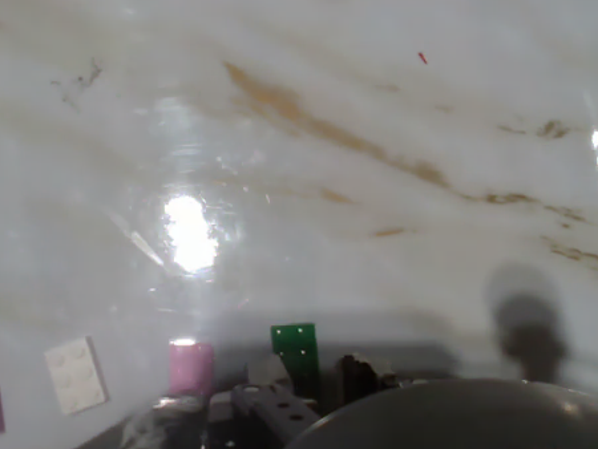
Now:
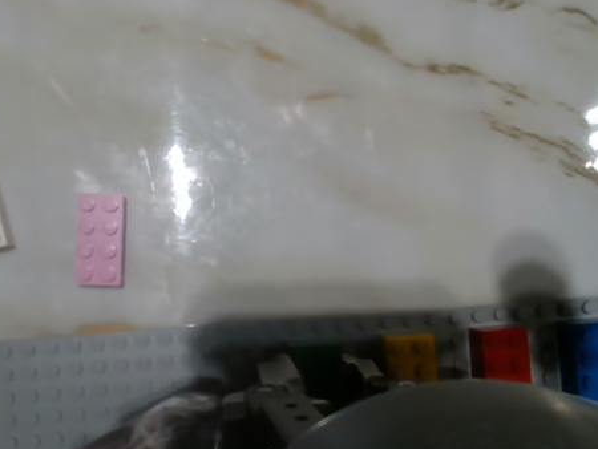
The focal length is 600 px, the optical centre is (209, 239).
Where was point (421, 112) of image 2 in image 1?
[484, 240]
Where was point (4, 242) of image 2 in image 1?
[102, 398]
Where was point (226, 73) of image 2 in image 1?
[296, 217]
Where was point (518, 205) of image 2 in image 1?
[585, 323]
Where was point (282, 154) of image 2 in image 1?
[355, 290]
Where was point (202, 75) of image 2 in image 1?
[273, 220]
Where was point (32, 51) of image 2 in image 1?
[114, 211]
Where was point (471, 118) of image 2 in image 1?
[531, 243]
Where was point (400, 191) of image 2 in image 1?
[472, 318]
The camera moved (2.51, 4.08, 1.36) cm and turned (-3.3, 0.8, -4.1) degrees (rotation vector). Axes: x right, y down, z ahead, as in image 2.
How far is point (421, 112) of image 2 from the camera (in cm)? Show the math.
Same point in image 1: (484, 240)
Lens distortion: small
With the camera's turn undone = (484, 240) rotated by (3.3, -0.8, 4.1) degrees = (475, 225)
Shift in y = 225 - 112 = 113 px
Pixels from centre = 225 - 239 = -14 px
Depth = (focal length · move down - pixels from centre · move ahead) / shift = (600 · 4.08 - (-14) · 1.36) / 113 = (2448 - (-19.04)) / 113 = 2467.04 / 113 = 21.8 cm
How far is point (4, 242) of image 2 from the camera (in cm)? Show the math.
Same point in image 1: (102, 398)
Lens distortion: small
With the camera's turn undone = (102, 398) rotated by (3.3, -0.8, 4.1) degrees = (85, 354)
Shift in y = 354 - 242 = 112 px
Pixels from centre = 354 - 239 = 115 px
Depth = (focal length · move down - pixels from centre · move ahead) / shift = (600 · 4.08 - 115 · 1.36) / 112 = (2448 - 156.4) / 112 = 2291.6 / 112 = 20.5 cm
